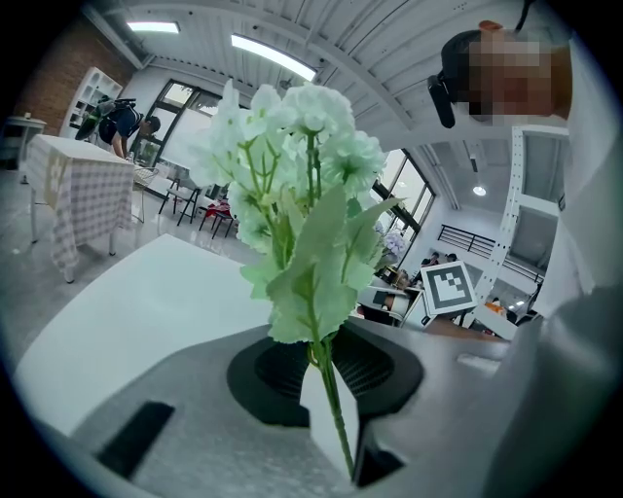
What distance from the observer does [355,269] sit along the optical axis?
82 mm

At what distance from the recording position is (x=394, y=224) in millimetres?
4715

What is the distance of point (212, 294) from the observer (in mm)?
271

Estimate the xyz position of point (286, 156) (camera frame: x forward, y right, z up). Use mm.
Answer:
(74, -16, 52)

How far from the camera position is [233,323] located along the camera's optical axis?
0.238m

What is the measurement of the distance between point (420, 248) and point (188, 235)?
680.4 centimetres

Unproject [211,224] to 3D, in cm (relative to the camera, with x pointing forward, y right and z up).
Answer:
(229.9, -184.0, 43.6)

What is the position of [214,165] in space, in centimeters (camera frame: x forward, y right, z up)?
(7.2, -6.1, 5.0)

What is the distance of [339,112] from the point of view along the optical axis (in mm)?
66

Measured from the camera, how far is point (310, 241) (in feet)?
0.207

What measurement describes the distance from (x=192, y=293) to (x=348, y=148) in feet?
1.124

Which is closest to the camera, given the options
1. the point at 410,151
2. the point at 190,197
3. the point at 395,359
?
the point at 395,359

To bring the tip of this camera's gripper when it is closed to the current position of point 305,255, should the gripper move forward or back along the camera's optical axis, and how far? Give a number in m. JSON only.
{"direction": "back", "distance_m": 0.046}

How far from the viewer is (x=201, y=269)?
0.313 meters

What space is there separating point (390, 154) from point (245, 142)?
16.192 feet

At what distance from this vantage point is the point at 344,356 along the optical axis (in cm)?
8.7

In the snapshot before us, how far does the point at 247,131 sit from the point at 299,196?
0.160ft

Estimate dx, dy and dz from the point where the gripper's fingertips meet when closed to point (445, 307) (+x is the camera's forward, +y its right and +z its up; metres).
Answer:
(0.035, 0.158, -0.022)

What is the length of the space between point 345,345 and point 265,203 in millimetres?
102

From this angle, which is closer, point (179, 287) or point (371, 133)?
point (179, 287)

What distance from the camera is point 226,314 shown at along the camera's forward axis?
246 mm

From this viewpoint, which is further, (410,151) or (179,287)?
(410,151)

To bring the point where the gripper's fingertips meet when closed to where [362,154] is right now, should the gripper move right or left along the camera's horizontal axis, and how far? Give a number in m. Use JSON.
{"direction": "right", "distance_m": 0.021}

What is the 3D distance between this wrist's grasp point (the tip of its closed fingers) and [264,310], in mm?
260

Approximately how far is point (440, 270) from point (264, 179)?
0.233 m

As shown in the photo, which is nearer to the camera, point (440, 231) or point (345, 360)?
point (345, 360)

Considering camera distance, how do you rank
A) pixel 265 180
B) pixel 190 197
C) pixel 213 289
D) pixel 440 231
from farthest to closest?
pixel 440 231 > pixel 190 197 > pixel 213 289 > pixel 265 180
